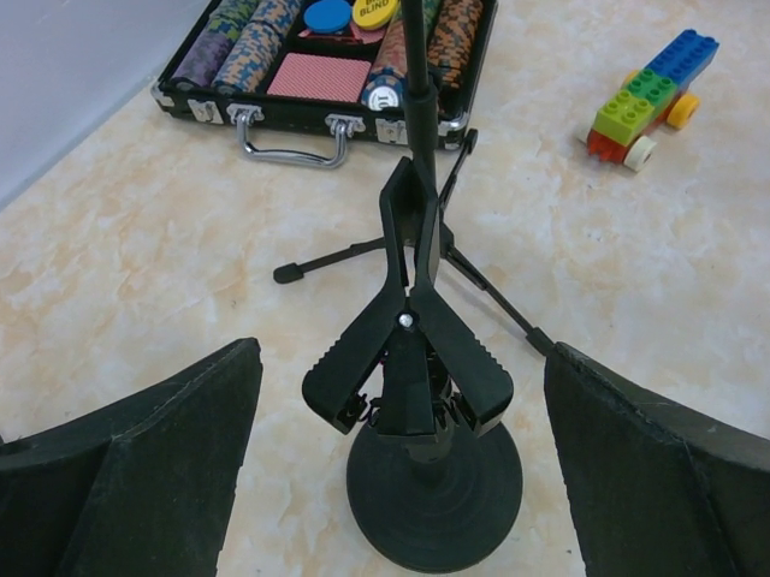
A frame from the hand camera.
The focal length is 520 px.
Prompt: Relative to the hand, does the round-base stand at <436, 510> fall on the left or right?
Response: Right

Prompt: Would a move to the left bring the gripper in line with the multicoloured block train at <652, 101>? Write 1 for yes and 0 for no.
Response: 0

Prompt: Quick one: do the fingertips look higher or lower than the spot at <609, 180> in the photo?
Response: Lower

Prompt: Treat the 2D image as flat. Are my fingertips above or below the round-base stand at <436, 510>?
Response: Above

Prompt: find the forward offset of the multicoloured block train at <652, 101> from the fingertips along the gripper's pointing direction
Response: 11.5 inches

